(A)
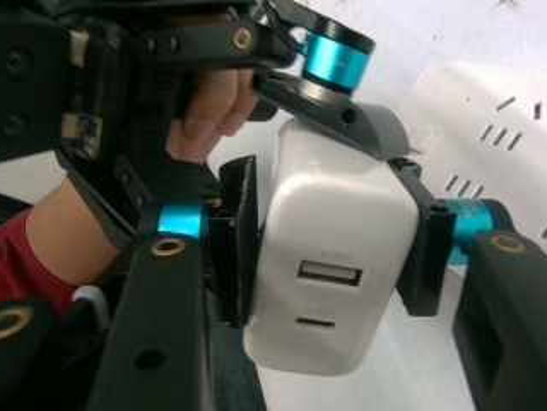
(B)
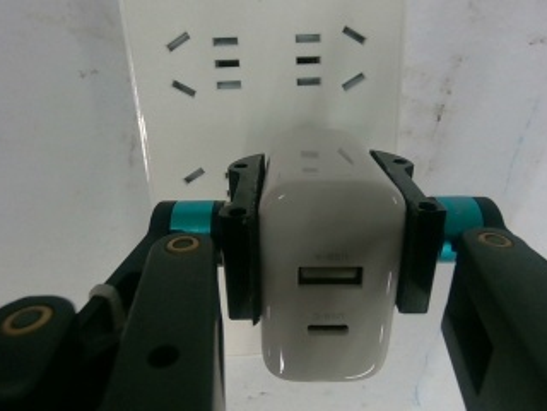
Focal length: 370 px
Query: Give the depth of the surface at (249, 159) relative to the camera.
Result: 0.122 metres.
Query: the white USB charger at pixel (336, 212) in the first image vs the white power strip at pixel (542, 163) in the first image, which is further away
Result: The white power strip.
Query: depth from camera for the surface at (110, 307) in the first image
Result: 0.075 metres.
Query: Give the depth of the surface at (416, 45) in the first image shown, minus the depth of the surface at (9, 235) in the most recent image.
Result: 0.081 metres.
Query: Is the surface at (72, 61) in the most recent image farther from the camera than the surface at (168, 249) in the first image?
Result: Yes.
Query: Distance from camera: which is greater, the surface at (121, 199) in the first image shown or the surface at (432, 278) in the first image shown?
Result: The surface at (121, 199) in the first image shown.
